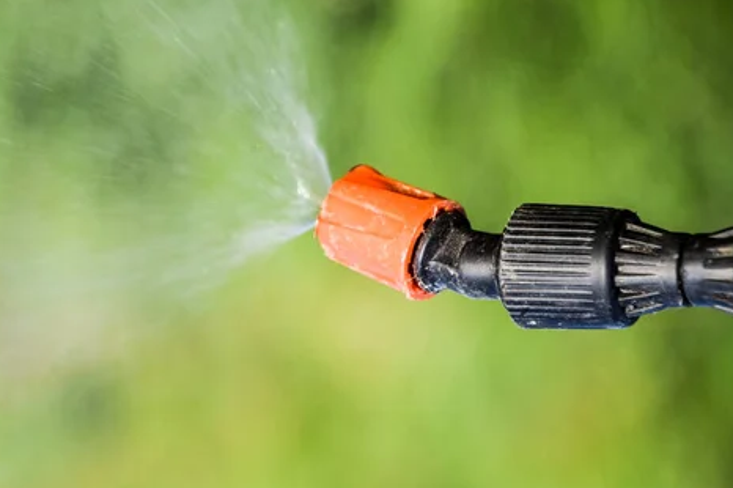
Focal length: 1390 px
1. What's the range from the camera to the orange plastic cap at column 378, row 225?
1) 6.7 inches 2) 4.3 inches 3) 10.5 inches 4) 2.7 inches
3) 10.5 inches
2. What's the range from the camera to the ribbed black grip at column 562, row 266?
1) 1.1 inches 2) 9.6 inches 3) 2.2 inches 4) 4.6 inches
2) 9.6 inches
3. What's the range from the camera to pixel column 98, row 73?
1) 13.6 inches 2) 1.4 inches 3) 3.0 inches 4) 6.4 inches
1) 13.6 inches
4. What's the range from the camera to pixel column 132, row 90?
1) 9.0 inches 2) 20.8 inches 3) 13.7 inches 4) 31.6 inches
3) 13.7 inches
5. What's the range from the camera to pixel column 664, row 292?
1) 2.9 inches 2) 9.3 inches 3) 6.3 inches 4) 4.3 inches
2) 9.3 inches
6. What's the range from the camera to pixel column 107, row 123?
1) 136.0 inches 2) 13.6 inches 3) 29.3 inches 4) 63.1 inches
2) 13.6 inches
